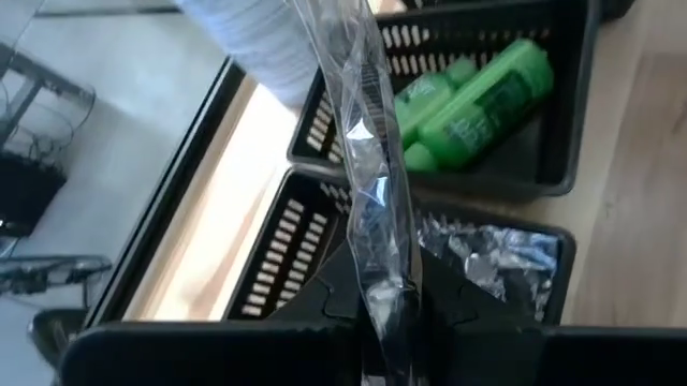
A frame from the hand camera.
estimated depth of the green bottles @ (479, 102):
196 millimeters
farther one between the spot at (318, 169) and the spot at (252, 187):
the spot at (252, 187)
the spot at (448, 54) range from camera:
232 millimeters
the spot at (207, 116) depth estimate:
338 millimeters
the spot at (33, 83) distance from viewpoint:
2252 millimeters
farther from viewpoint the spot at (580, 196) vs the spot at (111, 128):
the spot at (111, 128)
